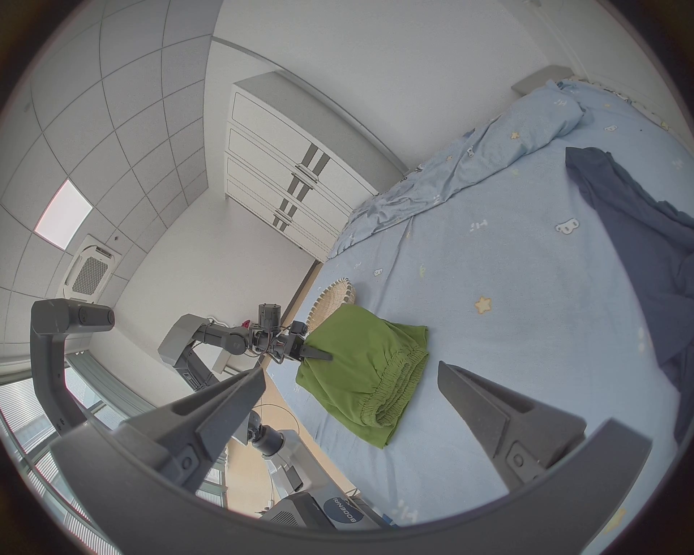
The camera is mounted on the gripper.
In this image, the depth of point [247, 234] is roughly 3519 millimeters.
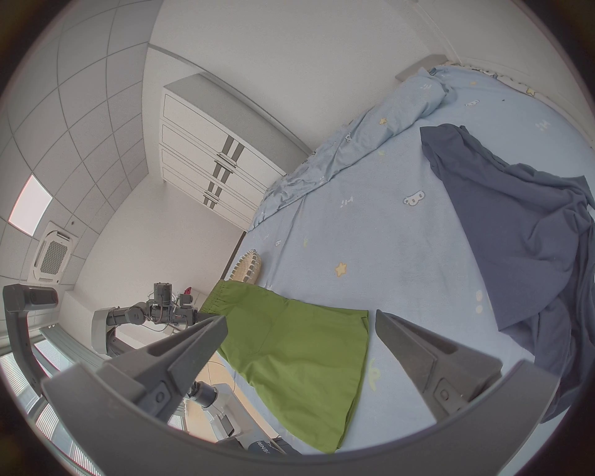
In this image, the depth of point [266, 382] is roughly 304 millimeters.
